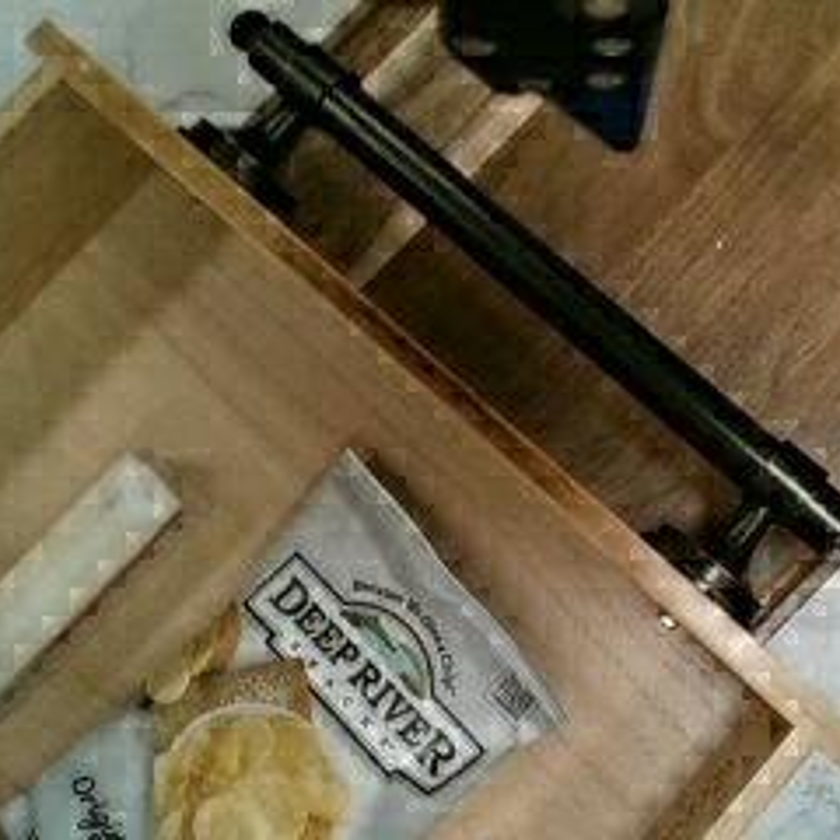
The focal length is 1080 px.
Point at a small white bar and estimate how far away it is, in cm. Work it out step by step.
Position in the image: (47, 586)
Endpoints: (15, 562), (73, 618)
Apparent span = sqrt((73 - 15)^2 + (618 - 562)^2) = 81 px
Real span ≈ 3.0 cm
Distance from the camera = focal length * real span / apparent span = 1080 * 3.0 / 81 = 40.0 cm
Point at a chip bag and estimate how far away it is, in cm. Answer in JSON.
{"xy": [327, 701], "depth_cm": 38.8}
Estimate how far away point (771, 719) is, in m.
0.362
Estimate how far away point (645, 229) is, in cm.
45.6
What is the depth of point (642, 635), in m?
0.419
